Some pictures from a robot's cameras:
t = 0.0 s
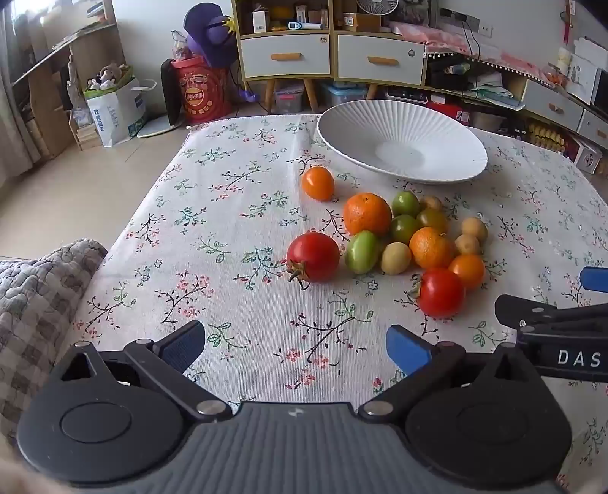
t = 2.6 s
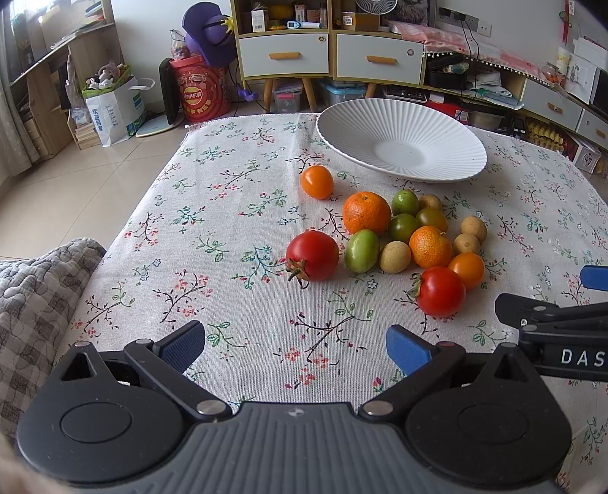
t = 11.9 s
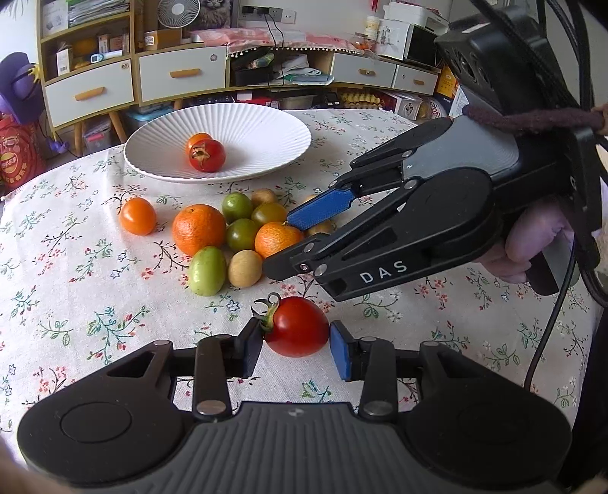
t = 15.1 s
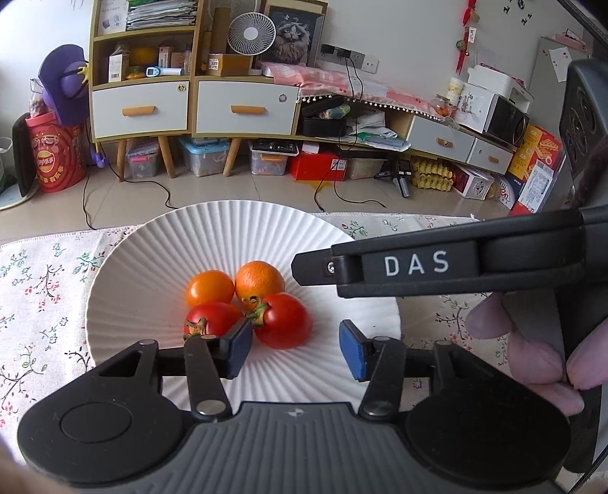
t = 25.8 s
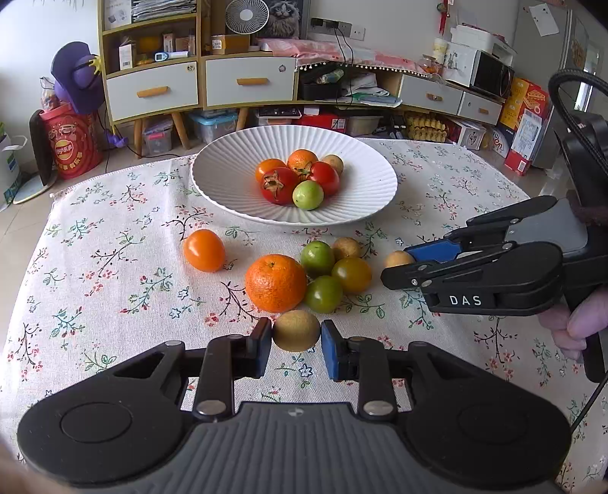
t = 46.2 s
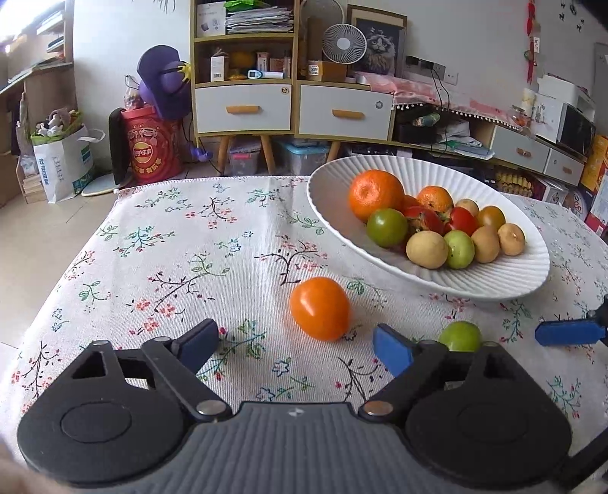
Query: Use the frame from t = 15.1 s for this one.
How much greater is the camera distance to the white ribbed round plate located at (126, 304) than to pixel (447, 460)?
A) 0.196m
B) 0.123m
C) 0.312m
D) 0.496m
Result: B) 0.123m
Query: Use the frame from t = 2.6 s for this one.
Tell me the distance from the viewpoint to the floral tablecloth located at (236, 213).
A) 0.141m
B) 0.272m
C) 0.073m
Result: B) 0.272m
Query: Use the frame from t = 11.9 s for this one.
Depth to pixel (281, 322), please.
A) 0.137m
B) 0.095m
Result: A) 0.137m
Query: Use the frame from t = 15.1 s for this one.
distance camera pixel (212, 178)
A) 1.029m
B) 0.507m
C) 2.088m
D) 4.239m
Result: A) 1.029m
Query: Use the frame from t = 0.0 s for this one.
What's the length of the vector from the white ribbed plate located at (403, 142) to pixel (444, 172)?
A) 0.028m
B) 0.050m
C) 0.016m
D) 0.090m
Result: D) 0.090m
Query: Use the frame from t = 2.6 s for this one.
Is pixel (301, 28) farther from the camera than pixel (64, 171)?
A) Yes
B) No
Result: B) No
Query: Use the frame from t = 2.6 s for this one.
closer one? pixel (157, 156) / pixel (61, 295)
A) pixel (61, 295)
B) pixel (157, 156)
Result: A) pixel (61, 295)
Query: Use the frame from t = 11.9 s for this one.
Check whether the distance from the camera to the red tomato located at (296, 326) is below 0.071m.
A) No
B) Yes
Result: A) No
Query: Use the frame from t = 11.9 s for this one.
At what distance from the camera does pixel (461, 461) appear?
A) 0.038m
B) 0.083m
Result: A) 0.038m
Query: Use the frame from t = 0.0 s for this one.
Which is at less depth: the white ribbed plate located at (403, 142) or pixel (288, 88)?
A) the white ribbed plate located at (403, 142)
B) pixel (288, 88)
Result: A) the white ribbed plate located at (403, 142)
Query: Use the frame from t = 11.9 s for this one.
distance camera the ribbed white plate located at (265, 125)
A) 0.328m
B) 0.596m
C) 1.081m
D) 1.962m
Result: A) 0.328m
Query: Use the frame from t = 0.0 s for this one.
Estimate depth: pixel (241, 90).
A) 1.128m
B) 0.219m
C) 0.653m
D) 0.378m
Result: A) 1.128m
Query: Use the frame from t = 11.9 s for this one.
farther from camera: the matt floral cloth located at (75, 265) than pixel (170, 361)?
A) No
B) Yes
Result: B) Yes
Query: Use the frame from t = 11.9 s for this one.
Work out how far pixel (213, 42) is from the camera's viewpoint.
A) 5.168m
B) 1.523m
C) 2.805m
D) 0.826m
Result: D) 0.826m
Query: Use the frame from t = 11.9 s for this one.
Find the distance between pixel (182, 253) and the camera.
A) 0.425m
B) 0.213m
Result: B) 0.213m
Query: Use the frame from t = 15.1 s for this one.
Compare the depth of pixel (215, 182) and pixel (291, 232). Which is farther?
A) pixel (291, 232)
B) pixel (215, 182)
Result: B) pixel (215, 182)
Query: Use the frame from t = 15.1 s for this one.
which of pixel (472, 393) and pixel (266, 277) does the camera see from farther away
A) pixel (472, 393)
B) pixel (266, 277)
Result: B) pixel (266, 277)
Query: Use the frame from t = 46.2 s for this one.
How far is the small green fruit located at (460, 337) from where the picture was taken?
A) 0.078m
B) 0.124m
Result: B) 0.124m
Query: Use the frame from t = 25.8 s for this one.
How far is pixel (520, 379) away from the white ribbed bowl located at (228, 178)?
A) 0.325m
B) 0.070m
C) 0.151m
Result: A) 0.325m
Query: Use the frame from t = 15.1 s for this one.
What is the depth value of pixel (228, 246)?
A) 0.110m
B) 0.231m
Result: B) 0.231m
